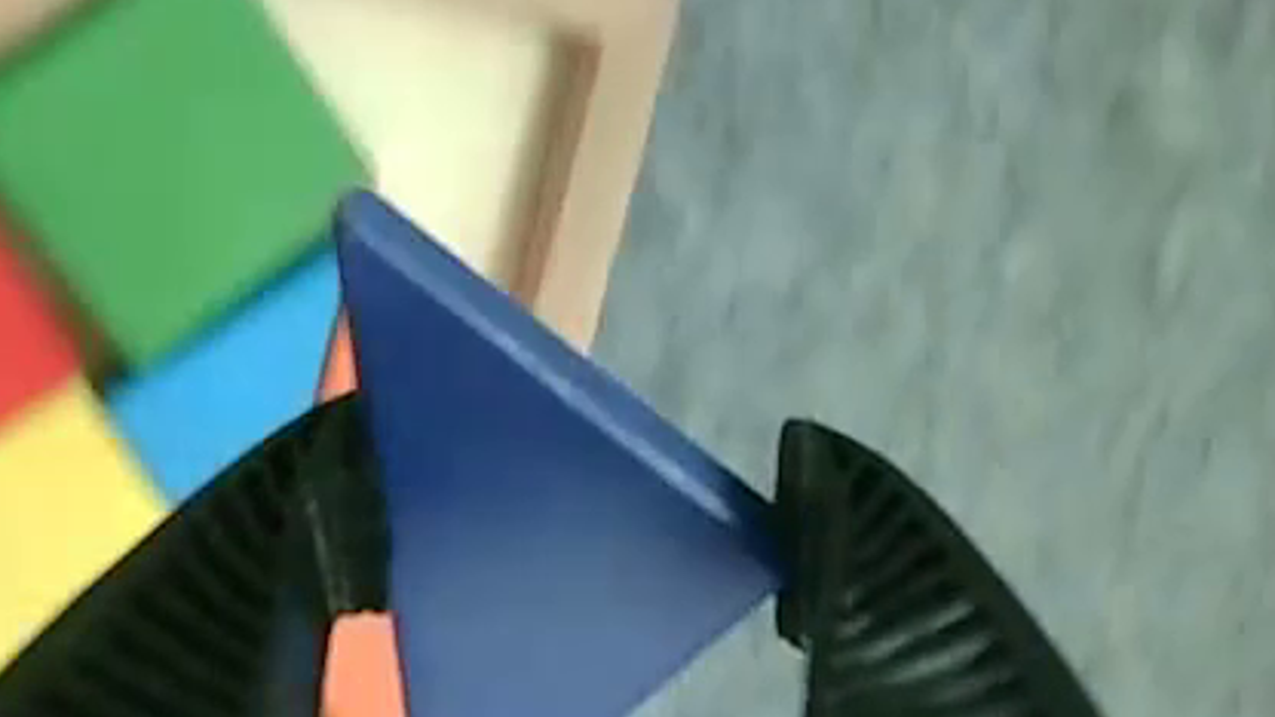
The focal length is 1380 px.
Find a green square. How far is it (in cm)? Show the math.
Pixel: (151, 139)
Opposite edges: (65, 15), (254, 287)
Apparent size = √((254 - 65)² + (287 - 15)²) = 331 px
True size ≈ 3.7 cm
Distance from the camera = focal length · true size / apparent size = 1380 · 3.7 / 331 = 15.4 cm
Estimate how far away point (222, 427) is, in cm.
16.2
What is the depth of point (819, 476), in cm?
10.9
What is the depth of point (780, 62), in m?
0.198
